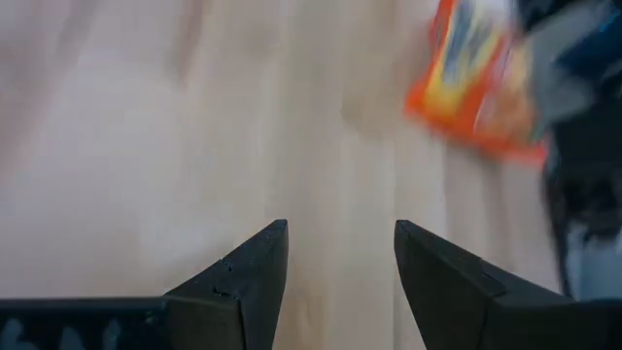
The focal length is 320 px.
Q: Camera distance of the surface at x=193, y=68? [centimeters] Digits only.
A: 15.0
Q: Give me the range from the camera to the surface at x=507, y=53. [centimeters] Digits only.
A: 25.1
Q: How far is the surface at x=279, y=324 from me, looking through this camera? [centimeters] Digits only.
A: 13.9
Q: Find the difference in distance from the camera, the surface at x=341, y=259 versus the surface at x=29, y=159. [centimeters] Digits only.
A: 5.4
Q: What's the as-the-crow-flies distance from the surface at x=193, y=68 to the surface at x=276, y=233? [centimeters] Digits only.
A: 10.1
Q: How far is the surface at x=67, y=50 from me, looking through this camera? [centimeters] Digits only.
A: 12.5
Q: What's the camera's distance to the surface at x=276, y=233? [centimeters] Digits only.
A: 9.2
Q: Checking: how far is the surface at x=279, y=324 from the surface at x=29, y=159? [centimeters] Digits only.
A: 11.4
